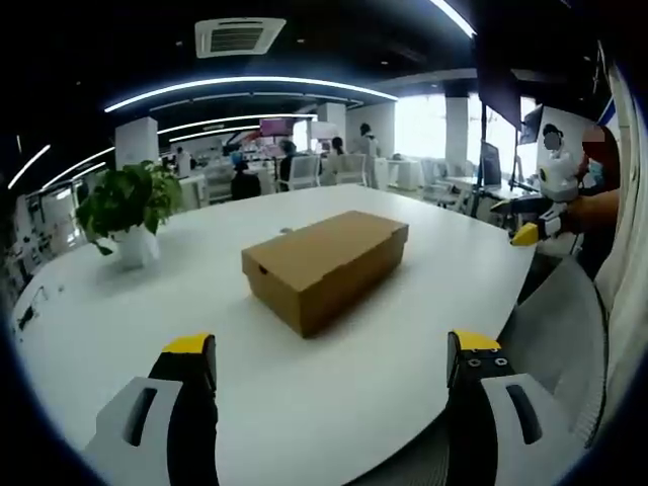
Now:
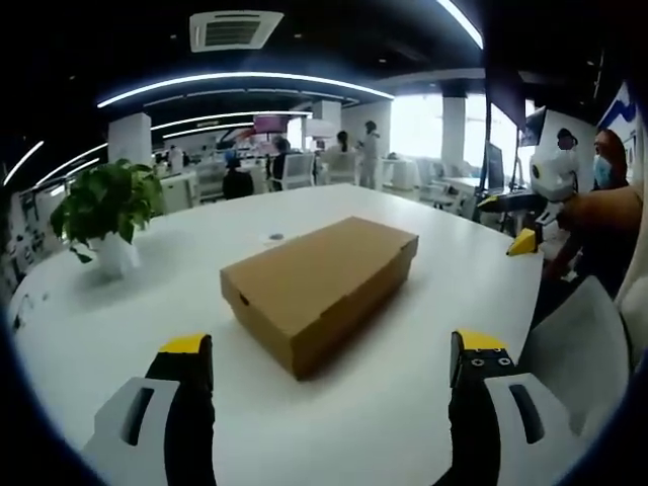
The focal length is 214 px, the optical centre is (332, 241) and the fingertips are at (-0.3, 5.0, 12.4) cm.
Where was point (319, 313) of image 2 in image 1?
[321, 275]
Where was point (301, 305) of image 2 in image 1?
[308, 271]
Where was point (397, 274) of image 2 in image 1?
[390, 256]
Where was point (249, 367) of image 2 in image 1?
[262, 331]
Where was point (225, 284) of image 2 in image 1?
[246, 261]
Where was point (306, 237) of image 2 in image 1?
[311, 226]
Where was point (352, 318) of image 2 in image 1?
[350, 287]
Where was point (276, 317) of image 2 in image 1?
[288, 279]
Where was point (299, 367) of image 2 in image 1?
[305, 323]
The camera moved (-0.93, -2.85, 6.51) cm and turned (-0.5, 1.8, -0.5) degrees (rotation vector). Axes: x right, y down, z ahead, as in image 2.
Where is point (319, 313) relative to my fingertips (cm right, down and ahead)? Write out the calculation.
Match in image 1: (321, 275)
Lens distortion: small
Corrected for the turn = (321, 275) rotated by (0.5, -1.8, 0.5) degrees = (314, 273)
Shift in y = 273 − 313 = -40 px
Pixels from centre = 273 − 241 = 32 px
Depth = (focal length × move down − pixels from centre × move ahead) / shift = (214 × (-2.85) − 32 × 6.51) / (-40) = (-609.9 − 208.32) / (-40) = -818.22 / (-40) = 20.5 cm
Right of the camera ≈ -1.3 cm
Down from the camera ≈ 7.2 cm
Offset = (right, down, depth) − fingertips = (-1.3, 7.2, 20.5) − (-0.3, 5.0, 12.4) = (-1.0, 2.2, 8.1) cm
Between the fingers? no
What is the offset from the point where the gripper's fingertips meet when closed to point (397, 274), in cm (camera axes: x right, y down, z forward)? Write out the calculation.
Match in image 1: (390, 256)
Lens distortion: small
Corrected for the turn = (390, 256) rotated by (0.5, -1.8, 0.5) degrees = (383, 254)
Shift in y = 254 − 274 = -20 px
Pixels from centre = 254 − 241 = 13 px
Depth = (focal length × move down − pixels from centre × move ahead) / shift = (214 × (-2.85) − 13 × 6.51) / (-20) = (-609.9 − 84.63) / (-20) = -694.53 / (-20) = 34.7 cm
Right of the camera ≈ 11.1 cm
Down from the camera ≈ 5.7 cm
Offset = (right, down, depth) − fingertips = (11.1, 5.7, 34.7) − (-0.3, 5.0, 12.4) = (11.4, 0.7, 22.3) cm
Between the fingers? no
